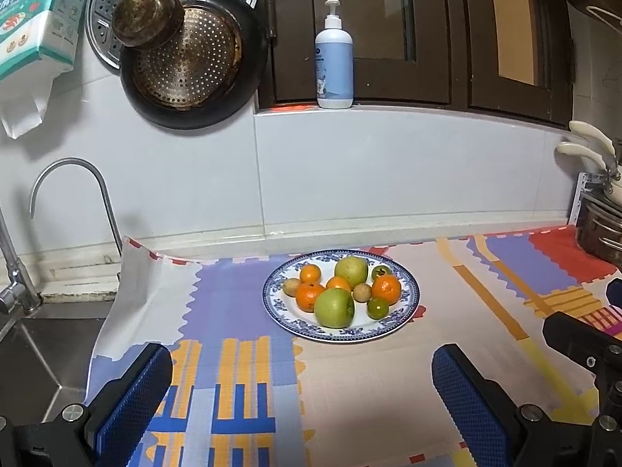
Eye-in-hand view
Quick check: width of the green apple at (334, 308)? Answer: 4.8 cm.
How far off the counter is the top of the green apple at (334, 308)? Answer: 4.8 cm.
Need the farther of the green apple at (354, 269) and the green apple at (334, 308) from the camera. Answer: The green apple at (354, 269).
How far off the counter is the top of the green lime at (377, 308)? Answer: 2.3 cm.
